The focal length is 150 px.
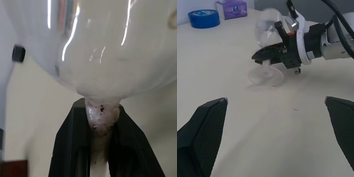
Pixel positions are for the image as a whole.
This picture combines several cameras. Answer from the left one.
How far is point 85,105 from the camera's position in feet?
0.24

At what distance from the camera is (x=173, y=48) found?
0.07 metres

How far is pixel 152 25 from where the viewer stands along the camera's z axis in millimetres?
62

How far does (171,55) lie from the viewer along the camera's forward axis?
7.6cm

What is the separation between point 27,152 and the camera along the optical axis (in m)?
0.34

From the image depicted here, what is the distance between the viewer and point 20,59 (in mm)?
529

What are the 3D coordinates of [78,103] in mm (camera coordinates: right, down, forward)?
(-5, 8, 74)

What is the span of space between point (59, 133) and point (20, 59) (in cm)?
54.4

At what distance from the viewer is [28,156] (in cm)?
32.9

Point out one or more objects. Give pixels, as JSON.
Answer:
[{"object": "bowl", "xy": [110, 48]}]

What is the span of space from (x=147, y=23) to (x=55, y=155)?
0.07m

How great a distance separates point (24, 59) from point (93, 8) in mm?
517

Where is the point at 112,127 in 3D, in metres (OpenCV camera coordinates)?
(0.011, 0.017, 0.066)

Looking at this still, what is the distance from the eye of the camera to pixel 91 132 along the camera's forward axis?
6.4 cm
